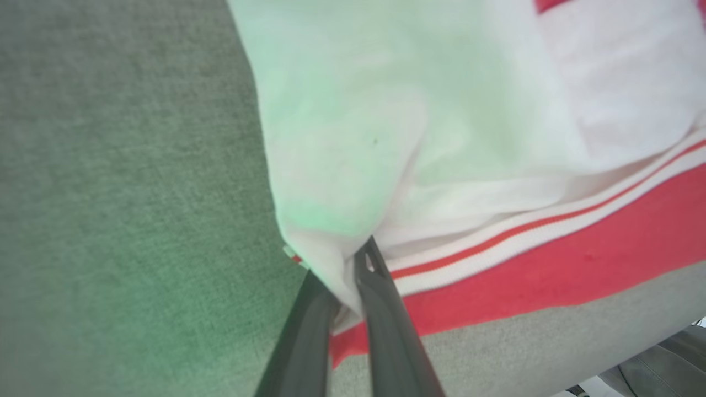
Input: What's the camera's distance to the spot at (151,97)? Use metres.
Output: The camera is 0.05 m from the spot at (151,97).
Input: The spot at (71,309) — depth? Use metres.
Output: That's 0.06 m.
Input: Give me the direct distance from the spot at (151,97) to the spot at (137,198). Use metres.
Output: Approximately 0.02 m.
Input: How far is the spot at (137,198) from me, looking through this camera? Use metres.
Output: Looks like 0.06 m.
